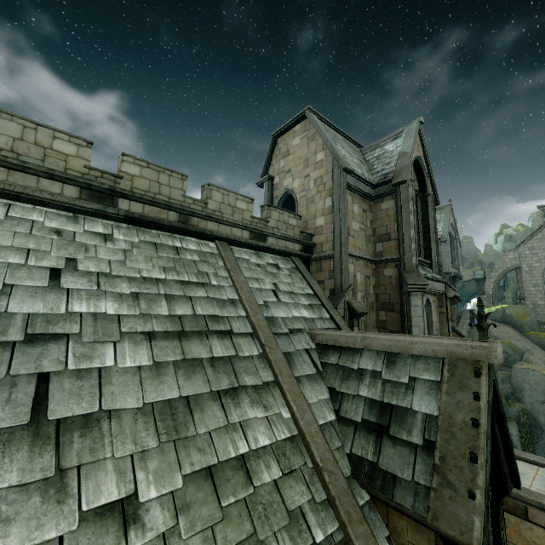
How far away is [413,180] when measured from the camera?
14.1m

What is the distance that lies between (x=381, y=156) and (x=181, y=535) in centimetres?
1789

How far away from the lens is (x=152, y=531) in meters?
3.90

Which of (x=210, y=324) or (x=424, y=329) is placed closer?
(x=210, y=324)

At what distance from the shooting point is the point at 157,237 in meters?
9.09

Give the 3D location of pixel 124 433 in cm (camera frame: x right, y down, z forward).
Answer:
(-249, 272, 459)

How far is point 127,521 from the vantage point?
3854 millimetres

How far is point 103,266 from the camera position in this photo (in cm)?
698

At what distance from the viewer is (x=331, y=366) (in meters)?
8.24

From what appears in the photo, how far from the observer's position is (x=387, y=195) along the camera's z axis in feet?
47.4

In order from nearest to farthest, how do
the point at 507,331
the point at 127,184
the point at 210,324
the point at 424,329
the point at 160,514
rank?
the point at 160,514, the point at 210,324, the point at 127,184, the point at 424,329, the point at 507,331

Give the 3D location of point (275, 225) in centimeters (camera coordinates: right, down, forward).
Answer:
(14, -220, 1267)

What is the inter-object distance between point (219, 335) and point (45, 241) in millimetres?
4832

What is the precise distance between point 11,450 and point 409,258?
14.2 metres

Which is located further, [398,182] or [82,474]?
[398,182]

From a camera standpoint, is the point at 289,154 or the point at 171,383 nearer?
the point at 171,383

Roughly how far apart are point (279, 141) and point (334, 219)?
7.82 m

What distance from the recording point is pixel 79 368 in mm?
4977

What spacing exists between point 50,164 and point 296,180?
11498 millimetres

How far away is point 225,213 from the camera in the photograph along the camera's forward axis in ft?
36.0

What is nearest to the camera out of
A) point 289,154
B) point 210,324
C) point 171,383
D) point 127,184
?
point 171,383

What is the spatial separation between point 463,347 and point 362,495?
394cm

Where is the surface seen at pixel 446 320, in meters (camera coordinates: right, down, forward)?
(9.45, 2.61, 14.78)
